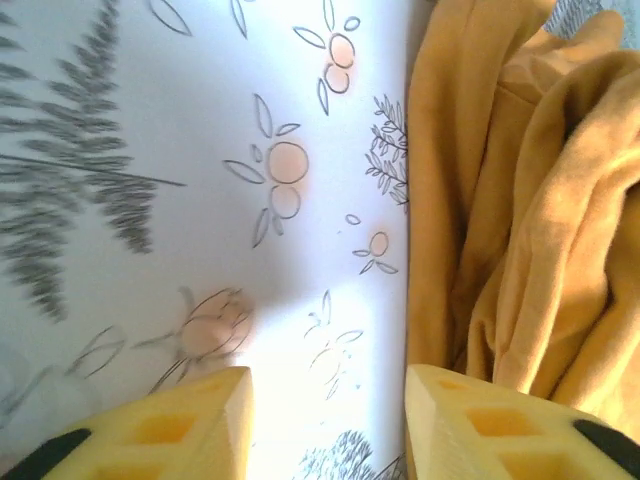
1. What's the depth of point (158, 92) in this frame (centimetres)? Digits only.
8.0
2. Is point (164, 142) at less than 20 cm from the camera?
Yes.
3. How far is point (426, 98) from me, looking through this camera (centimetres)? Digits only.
12.6
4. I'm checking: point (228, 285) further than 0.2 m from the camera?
No.
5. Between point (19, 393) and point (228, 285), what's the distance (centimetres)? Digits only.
4.4
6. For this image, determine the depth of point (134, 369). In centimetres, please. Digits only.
8.2
